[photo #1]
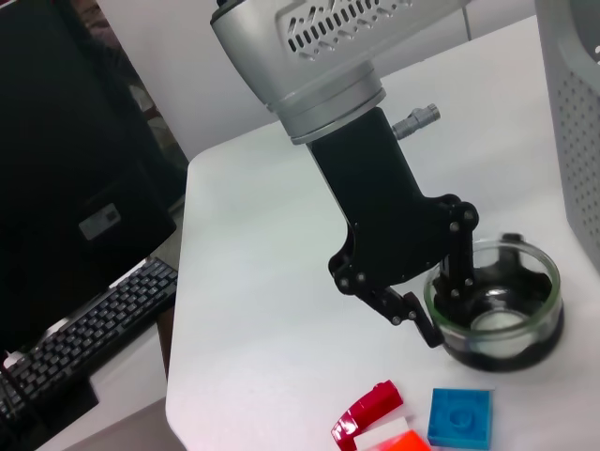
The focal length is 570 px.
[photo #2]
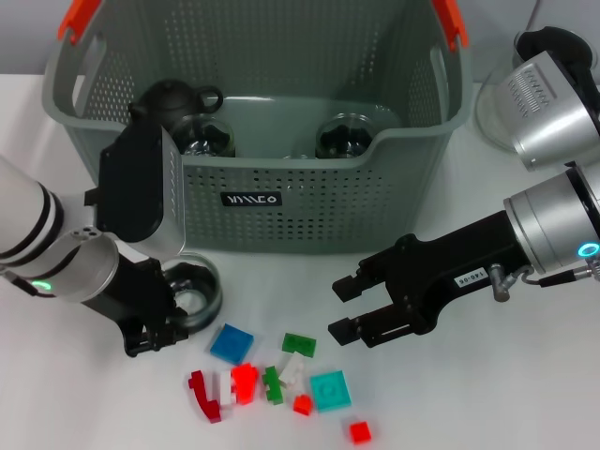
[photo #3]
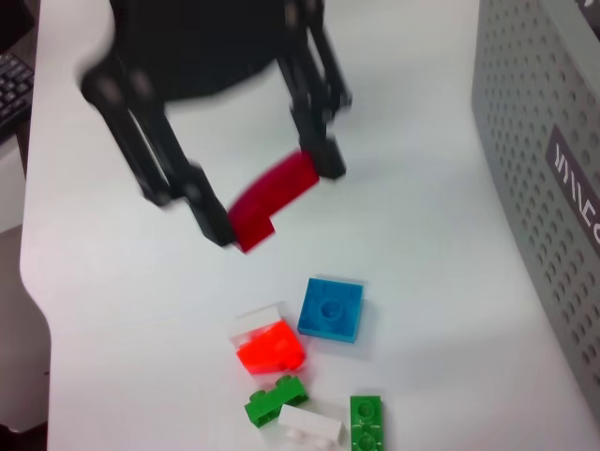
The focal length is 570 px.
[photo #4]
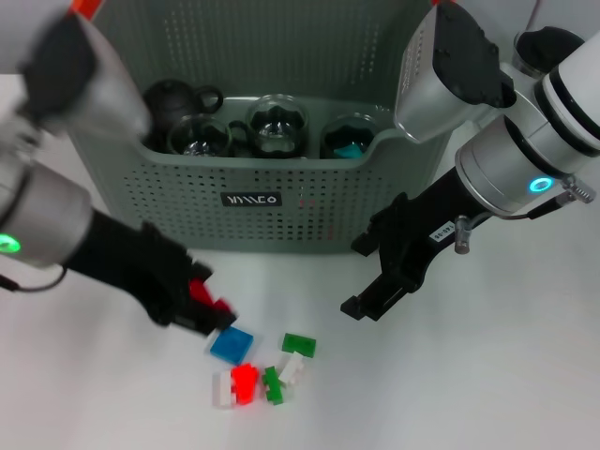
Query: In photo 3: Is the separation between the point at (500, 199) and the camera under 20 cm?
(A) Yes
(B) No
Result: (B) No
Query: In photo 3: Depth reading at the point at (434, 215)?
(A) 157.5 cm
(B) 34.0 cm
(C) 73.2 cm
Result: (B) 34.0 cm
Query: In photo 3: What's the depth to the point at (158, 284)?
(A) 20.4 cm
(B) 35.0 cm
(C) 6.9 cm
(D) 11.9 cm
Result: (B) 35.0 cm
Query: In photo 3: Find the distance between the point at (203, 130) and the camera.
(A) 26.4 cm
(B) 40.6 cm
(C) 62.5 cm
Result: (B) 40.6 cm
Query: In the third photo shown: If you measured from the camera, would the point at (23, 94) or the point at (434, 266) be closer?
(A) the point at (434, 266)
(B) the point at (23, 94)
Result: (A) the point at (434, 266)
